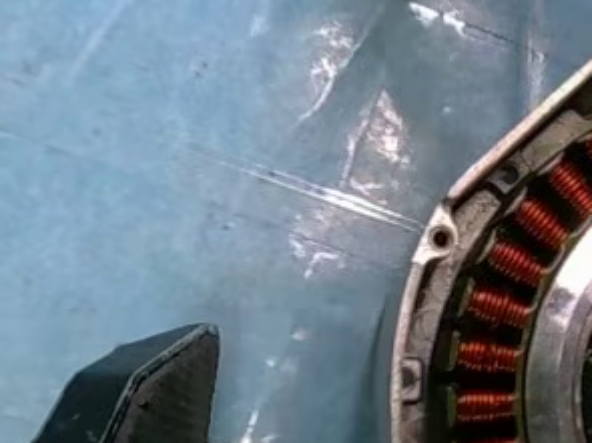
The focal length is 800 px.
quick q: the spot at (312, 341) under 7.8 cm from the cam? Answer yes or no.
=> No.
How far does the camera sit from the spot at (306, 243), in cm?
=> 11.8
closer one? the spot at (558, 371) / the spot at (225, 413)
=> spot at (558, 371)
